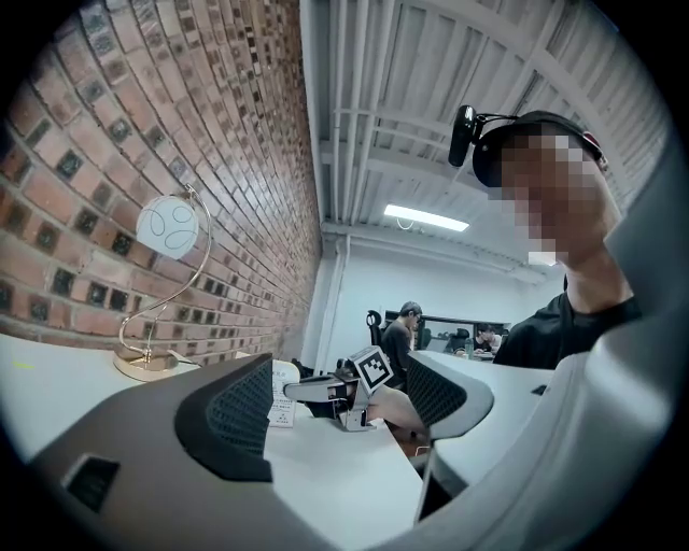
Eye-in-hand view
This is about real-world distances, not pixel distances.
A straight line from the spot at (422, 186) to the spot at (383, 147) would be 0.84 meters long.
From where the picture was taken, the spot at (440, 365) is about 0.06 meters away.
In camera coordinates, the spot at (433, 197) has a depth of 2.21 meters.
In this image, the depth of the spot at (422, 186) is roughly 2.09 meters.
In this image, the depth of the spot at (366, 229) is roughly 2.86 meters.
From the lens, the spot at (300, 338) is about 2.45 meters away.
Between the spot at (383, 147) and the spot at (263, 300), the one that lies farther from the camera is the spot at (383, 147).
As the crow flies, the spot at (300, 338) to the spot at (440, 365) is 2.68 meters.
